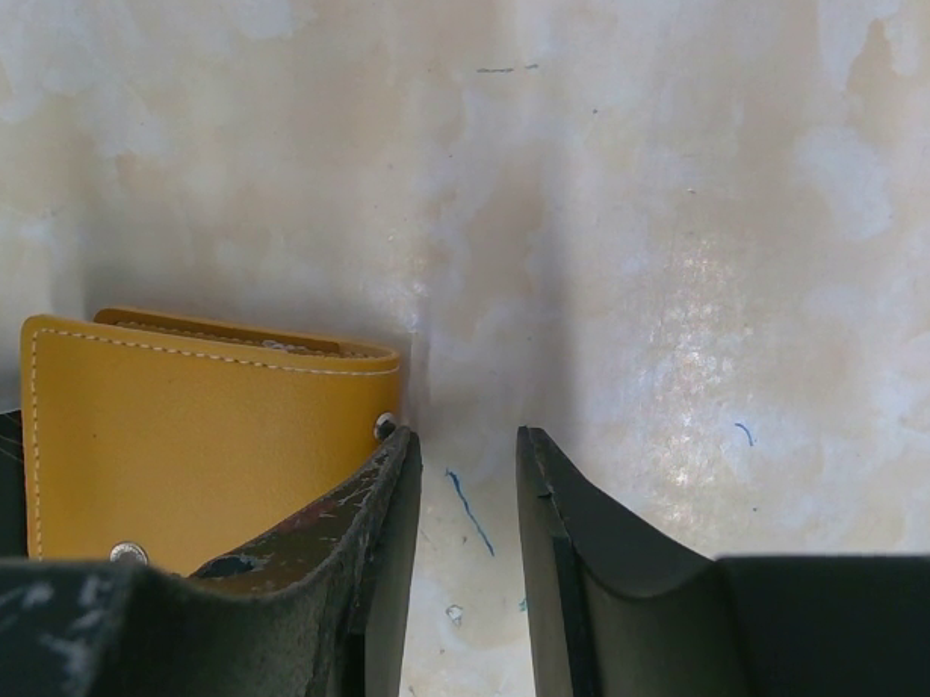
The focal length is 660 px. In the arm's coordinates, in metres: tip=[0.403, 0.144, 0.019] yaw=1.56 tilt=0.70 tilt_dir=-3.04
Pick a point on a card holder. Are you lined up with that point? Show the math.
Card holder: pixel (200, 419)
Where the gripper would land if lowered vertically: (471, 433)
Error right in the image ≈ -0.053 m
Error up in the image ≈ 0.008 m
Image right, in the arm's axes = (cos(yaw), sin(yaw)) = (cos(1.56), sin(1.56)) = (0.011, 1.000)
Image up, in the arm's axes = (-sin(yaw), cos(yaw)) = (-1.000, 0.011)
Move = error right · image right + error up · image up = -0.053 · (0.011, 1.000) + 0.008 · (-1.000, 0.011) = (-0.009, -0.053) m
Goal = tip + move = (0.403, 0.144) + (-0.009, -0.053) = (0.394, 0.091) m
Length of the move = √((-0.009)² + (-0.053)²) = 0.054 m
Lined up (within 0.02 m)? 0.054 ≥ 0.02, so no
